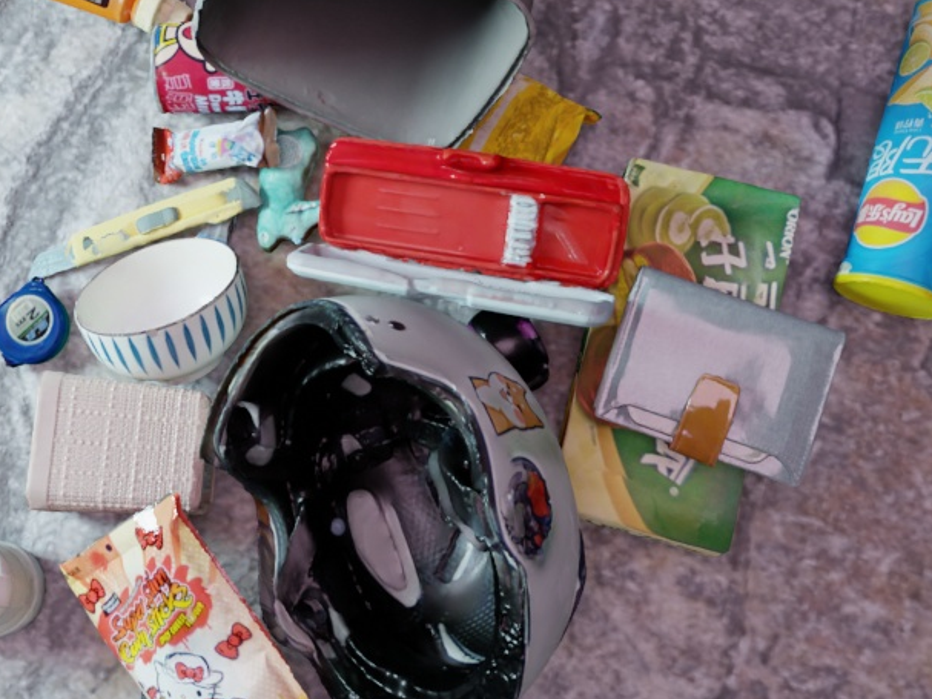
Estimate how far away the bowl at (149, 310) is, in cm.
95.4
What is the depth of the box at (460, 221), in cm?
88.2
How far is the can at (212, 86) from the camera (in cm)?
100.6
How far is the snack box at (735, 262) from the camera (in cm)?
92.0
